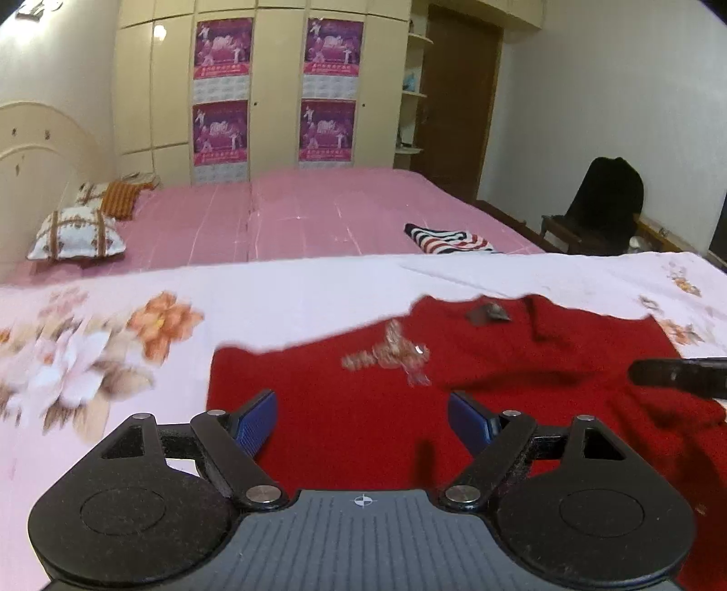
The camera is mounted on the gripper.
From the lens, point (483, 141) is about 2.9 m away.
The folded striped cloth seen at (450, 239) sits 1.0 m from the camera.
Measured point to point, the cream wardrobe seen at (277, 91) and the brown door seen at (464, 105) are 1.8 m apart.
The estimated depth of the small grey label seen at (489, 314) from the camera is 0.3 m.
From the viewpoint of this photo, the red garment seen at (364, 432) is 0.2 m away.
